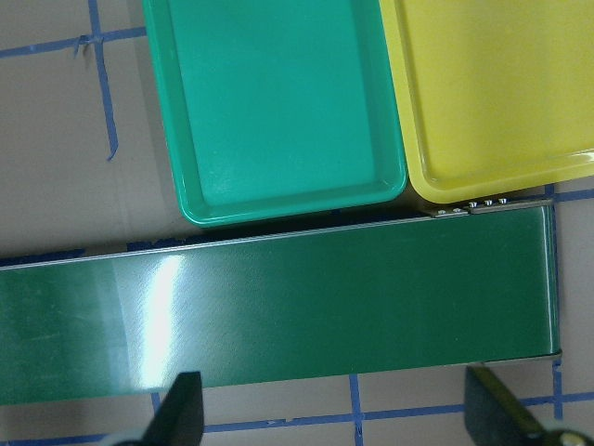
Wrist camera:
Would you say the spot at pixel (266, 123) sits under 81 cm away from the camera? Yes.
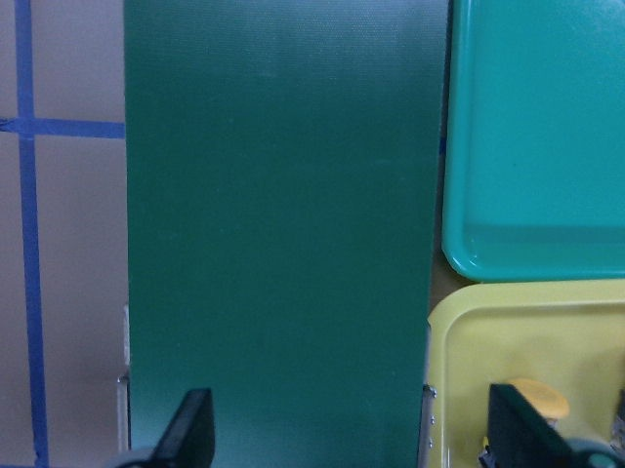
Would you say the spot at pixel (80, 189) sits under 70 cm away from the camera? Yes.
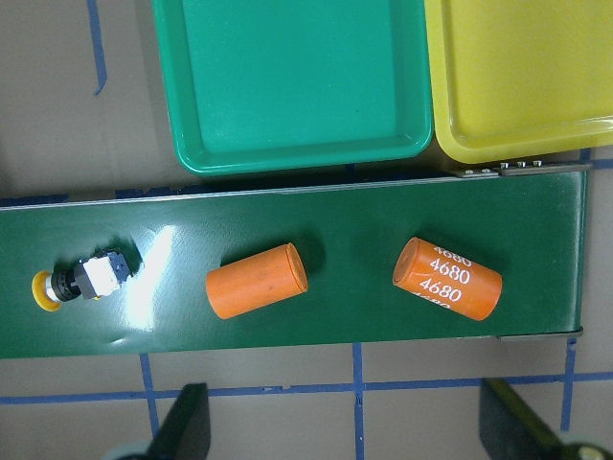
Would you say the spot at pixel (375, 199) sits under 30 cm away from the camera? No.
